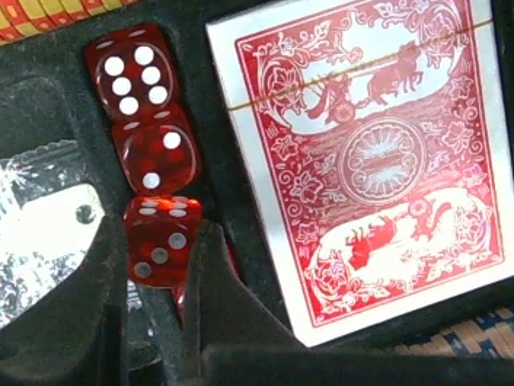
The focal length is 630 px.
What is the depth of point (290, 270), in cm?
16.1
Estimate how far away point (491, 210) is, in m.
0.162
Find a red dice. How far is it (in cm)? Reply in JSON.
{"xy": [156, 146], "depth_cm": 14.6}
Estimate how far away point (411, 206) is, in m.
0.159
